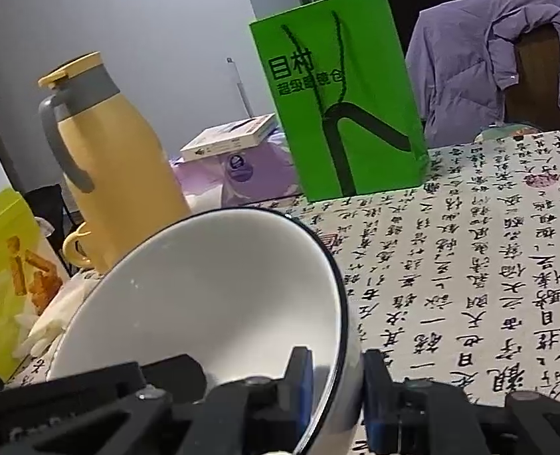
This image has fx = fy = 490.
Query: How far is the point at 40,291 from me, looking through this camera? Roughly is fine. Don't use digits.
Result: twenty-seven inches
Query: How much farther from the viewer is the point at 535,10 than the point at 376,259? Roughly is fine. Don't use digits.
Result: twenty inches
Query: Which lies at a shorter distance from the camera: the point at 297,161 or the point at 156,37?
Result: the point at 297,161
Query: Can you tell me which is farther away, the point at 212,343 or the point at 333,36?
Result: the point at 333,36
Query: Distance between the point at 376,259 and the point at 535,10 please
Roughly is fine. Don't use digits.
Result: thirty-seven inches
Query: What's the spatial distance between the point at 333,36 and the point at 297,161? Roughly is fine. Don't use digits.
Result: eight inches
